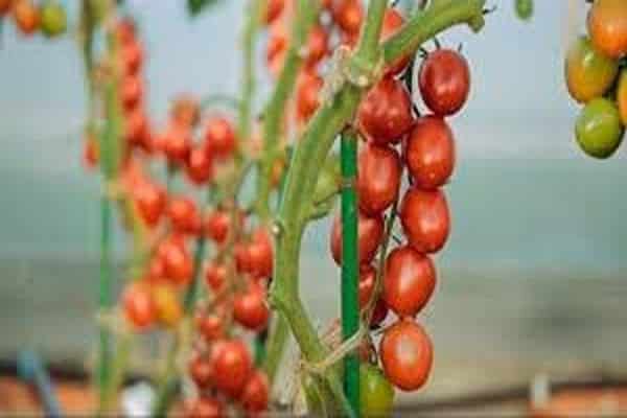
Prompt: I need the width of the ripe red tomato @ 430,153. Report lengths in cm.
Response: 2.8 centimetres

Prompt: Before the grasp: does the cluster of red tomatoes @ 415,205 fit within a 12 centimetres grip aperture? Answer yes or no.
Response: Yes

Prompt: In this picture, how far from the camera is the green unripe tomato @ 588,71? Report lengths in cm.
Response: 111.3 centimetres

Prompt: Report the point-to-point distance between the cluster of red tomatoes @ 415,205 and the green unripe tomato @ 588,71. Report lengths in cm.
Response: 12.3 centimetres

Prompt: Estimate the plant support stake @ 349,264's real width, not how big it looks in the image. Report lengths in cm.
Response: 0.8 centimetres

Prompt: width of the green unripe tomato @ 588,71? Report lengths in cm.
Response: 2.9 centimetres

